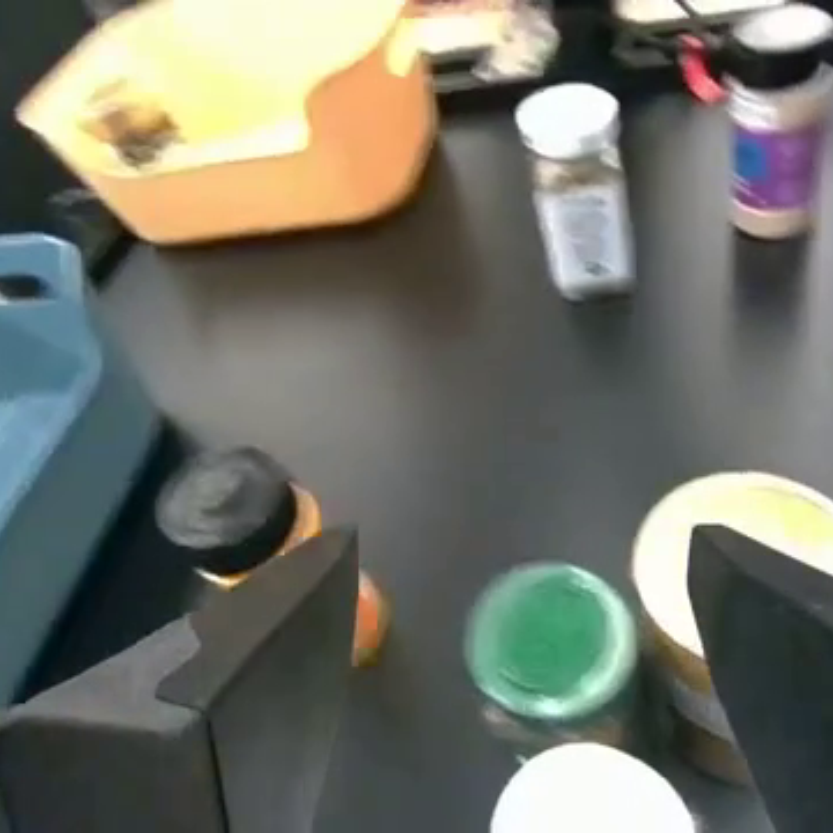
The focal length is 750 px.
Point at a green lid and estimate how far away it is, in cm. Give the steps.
Pixel: (544, 637)
Endpoints: (463, 644), (637, 644)
Apparent size = 637 − 463 = 174 px
Real size ≈ 4.7 cm
Distance = focal length × real size ÷ apparent size = 750 × 4.7 ÷ 174 = 20.3 cm
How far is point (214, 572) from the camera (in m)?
0.264
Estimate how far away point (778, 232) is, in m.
0.427
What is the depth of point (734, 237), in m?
0.442
